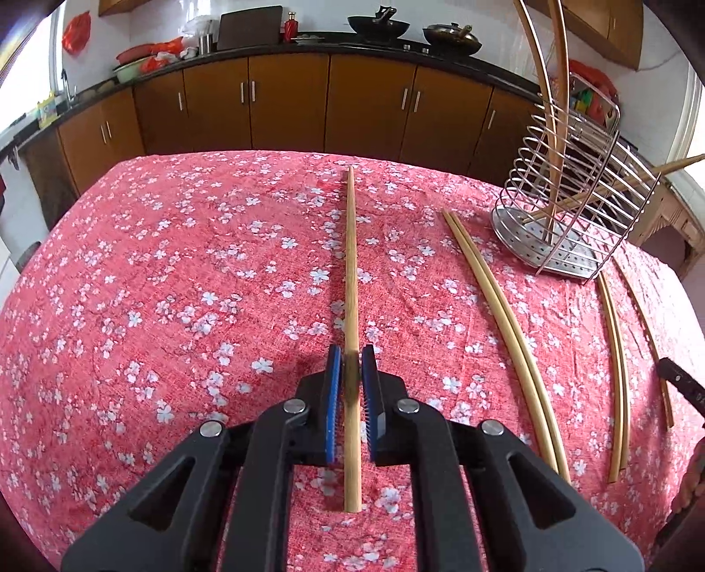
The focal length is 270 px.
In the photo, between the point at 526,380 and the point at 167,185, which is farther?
the point at 167,185

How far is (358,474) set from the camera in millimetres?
93

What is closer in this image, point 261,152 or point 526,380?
point 526,380

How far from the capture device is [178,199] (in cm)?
20.3

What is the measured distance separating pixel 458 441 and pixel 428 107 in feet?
4.343

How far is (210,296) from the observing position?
5.66 inches

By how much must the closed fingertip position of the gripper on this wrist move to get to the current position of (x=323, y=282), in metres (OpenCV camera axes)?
(-0.017, -0.037, 0.029)

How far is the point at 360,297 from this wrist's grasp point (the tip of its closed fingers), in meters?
0.038

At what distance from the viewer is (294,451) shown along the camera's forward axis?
0.064m

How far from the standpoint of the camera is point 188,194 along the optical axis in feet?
0.687

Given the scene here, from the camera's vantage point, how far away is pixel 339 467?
9.6cm

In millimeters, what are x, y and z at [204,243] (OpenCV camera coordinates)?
(-104, -30, 172)

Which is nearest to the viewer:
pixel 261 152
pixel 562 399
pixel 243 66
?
pixel 562 399

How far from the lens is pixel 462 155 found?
1.188 meters

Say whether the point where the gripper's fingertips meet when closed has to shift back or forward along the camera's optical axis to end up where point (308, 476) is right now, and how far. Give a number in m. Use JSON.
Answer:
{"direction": "back", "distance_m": 0.038}

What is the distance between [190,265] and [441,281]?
16.6 cm

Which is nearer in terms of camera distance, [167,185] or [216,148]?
[167,185]

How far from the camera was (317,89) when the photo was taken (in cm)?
98.1

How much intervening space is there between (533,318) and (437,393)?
9.7cm

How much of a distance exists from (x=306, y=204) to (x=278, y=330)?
114mm

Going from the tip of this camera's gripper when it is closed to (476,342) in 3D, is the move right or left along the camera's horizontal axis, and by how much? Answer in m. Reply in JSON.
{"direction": "right", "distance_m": 0.072}

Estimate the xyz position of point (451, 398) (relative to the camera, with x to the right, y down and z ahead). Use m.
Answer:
(0.050, 0.056, 0.121)

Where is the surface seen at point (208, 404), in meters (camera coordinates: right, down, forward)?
(-0.067, 0.055, 0.106)

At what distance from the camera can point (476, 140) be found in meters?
1.109

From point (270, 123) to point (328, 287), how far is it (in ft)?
4.264

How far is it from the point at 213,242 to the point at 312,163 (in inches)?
5.49

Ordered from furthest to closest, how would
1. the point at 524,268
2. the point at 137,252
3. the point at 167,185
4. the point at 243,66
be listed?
the point at 243,66
the point at 167,185
the point at 524,268
the point at 137,252
